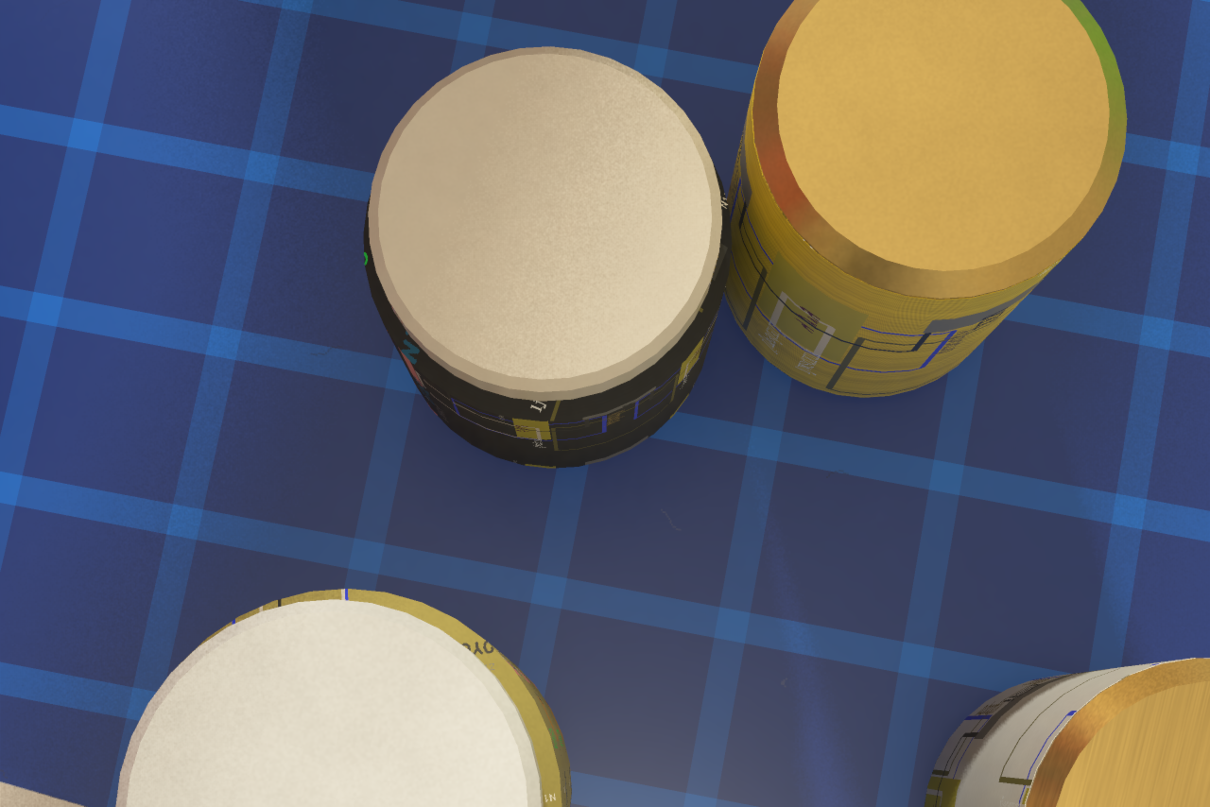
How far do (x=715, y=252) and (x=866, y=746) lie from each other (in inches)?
5.48

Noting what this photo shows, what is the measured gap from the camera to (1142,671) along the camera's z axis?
0.373 metres

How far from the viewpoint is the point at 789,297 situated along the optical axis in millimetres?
428

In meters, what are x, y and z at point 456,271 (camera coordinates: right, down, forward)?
(-0.027, -0.024, 0.401)

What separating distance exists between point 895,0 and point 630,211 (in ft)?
0.200

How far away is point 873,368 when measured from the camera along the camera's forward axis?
0.456 metres

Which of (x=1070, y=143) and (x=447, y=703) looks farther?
(x=1070, y=143)

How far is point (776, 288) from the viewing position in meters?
0.432

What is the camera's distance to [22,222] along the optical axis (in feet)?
1.657

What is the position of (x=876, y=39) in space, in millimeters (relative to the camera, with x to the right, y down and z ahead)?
(48, -64, 386)

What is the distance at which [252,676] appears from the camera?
34.0 cm

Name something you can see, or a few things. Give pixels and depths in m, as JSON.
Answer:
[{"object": "jar", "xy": [548, 254], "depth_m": 0.402}]

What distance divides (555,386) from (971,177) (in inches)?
3.27

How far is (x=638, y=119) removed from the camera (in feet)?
1.331

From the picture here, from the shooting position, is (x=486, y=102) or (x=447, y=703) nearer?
(x=447, y=703)

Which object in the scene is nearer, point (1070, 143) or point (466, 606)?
point (1070, 143)

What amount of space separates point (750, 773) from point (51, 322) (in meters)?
0.188

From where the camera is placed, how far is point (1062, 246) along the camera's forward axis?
0.383 metres
